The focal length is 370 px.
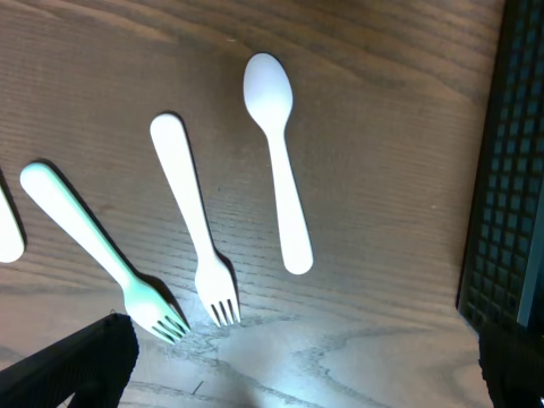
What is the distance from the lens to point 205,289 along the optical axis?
27.6 cm

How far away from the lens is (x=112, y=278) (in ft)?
0.909

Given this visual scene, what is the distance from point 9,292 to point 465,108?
1.186 feet

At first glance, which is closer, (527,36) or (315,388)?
(527,36)

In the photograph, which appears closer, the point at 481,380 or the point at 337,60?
the point at 337,60

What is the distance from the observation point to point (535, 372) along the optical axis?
0.067 m

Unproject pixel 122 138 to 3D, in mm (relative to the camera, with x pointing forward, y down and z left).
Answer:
(265, -45, 103)

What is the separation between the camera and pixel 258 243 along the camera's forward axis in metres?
0.277

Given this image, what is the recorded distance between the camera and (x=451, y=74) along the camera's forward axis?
0.267 meters

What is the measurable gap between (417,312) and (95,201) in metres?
0.258

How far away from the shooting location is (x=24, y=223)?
0.270 metres

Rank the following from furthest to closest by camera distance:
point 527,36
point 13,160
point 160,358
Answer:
point 160,358, point 13,160, point 527,36

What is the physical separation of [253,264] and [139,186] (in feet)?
0.325

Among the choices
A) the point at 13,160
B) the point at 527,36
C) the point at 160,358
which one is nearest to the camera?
the point at 527,36

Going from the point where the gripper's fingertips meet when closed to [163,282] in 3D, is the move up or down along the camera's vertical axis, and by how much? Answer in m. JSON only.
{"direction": "down", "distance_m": 0.024}

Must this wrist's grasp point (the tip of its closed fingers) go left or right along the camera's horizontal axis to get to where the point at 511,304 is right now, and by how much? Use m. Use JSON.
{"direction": "right", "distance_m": 0.142}

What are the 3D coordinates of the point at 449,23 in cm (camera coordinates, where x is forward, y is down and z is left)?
(26.2, -13.5, -13.2)

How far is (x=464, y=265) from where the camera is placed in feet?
0.934

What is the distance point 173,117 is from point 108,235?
97mm

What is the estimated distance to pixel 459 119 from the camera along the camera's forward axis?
0.890 ft

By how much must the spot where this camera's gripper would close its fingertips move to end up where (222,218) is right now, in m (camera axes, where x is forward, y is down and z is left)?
(0.180, -0.024, 0.043)

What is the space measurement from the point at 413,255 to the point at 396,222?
0.100ft

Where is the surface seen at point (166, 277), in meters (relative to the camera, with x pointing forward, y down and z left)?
(0.278, 0.054, 0.077)

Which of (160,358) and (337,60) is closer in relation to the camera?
(337,60)

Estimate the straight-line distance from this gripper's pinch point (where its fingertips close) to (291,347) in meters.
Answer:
0.209

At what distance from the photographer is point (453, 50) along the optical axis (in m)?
0.265

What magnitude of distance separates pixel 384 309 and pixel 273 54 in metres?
0.212
